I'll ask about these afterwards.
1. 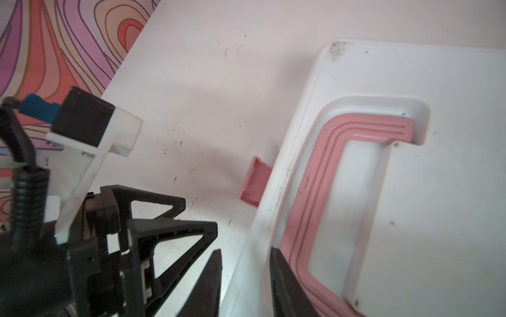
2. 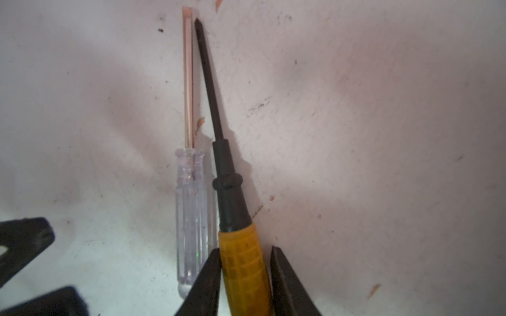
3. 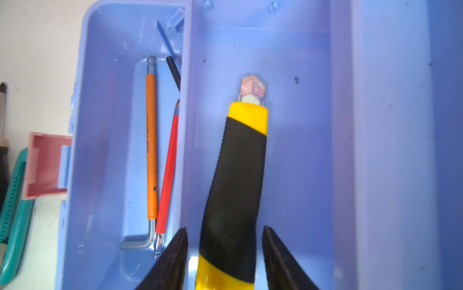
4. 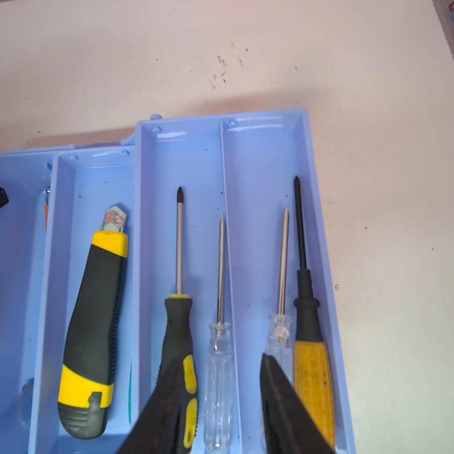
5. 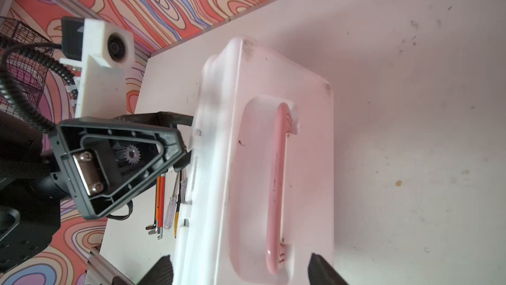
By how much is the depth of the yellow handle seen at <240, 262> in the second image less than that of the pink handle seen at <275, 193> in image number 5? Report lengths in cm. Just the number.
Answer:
8.1
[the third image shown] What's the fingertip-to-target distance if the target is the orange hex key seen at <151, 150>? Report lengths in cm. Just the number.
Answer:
13.2
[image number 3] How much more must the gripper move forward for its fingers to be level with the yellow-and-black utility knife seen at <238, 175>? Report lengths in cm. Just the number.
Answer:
2.5
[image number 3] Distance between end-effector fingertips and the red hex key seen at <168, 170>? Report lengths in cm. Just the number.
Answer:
11.4
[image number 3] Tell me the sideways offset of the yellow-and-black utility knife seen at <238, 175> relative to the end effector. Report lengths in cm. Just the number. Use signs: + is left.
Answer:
-1.2
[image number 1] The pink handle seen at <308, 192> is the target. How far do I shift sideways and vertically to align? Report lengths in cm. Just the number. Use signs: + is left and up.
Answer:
-4.9, +1.0
